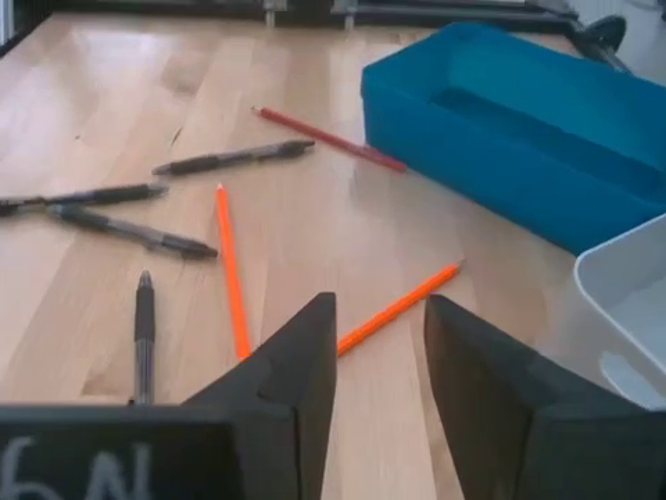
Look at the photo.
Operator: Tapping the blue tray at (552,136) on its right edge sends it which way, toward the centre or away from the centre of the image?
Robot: Toward the centre
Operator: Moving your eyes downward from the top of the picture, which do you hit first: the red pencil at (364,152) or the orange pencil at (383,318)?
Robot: The red pencil
